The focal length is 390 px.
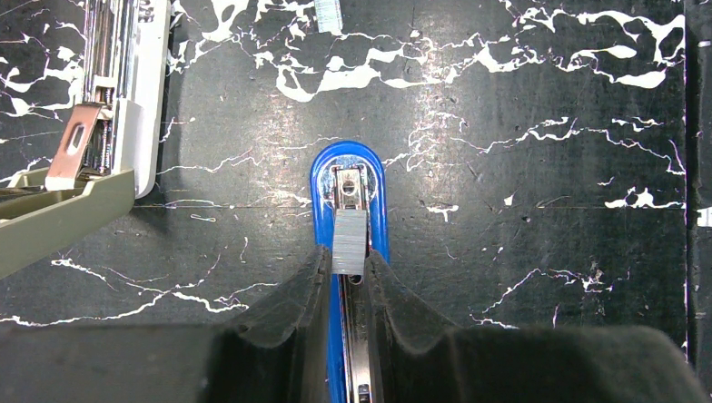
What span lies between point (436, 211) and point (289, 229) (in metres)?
0.075

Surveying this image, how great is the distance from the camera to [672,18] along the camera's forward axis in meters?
0.209

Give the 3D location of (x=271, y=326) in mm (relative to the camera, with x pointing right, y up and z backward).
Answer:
(-16, -24, -75)

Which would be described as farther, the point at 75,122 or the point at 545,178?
the point at 545,178

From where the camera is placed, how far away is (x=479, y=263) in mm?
201

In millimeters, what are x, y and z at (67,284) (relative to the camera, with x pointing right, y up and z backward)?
(-143, -41, -190)

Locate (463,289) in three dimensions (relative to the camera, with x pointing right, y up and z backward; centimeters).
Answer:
(5.5, -4.5, -20.1)

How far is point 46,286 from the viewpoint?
0.190m

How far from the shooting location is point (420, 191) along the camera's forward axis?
0.200 metres

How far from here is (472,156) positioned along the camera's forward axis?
202 mm

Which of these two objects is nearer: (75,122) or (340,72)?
(75,122)

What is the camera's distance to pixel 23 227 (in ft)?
0.365

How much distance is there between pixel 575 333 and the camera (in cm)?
3.3

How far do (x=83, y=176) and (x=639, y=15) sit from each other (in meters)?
0.277

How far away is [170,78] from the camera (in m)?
0.195

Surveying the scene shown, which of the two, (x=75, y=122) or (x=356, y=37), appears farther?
(x=356, y=37)

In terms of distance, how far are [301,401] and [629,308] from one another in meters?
0.213

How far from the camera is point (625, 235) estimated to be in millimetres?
206

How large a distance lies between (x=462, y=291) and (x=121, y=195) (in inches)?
6.50

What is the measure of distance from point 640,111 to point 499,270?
4.48 inches

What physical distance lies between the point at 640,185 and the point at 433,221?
11.3 centimetres
